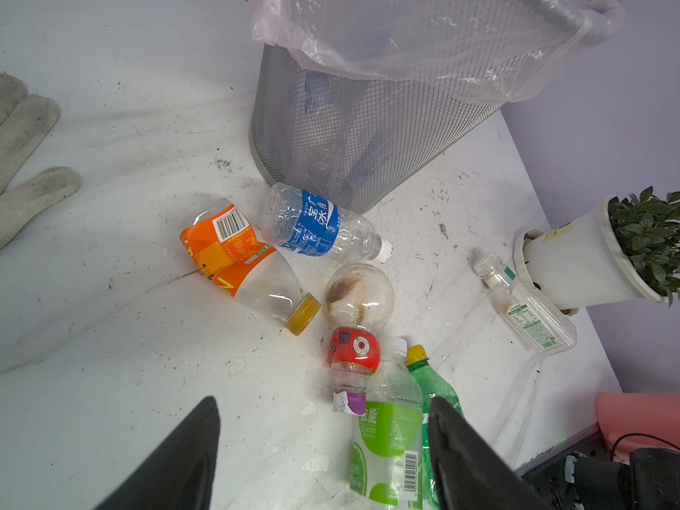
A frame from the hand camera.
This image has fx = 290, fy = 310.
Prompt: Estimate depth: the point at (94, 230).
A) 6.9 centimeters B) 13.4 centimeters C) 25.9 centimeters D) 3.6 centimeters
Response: C

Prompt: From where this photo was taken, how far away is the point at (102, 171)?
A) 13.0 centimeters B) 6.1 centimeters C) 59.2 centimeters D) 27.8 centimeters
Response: D

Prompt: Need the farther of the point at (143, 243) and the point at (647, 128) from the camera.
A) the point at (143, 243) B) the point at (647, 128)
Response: B

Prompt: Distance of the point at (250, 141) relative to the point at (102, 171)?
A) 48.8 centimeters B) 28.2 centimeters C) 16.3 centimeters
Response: C

